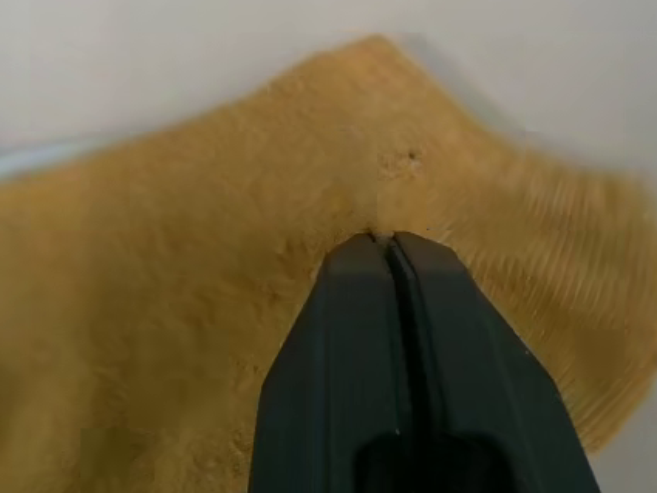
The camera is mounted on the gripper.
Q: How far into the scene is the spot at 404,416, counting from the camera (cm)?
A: Approx. 6.2 cm.
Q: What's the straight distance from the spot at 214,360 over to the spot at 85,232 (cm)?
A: Approx. 3.4 cm.
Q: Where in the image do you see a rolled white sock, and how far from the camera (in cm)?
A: There isn't a rolled white sock in this view.
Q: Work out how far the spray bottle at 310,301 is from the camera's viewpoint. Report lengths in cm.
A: I can't spot any spray bottle.
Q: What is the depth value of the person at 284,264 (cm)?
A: I can't find the person in this picture.
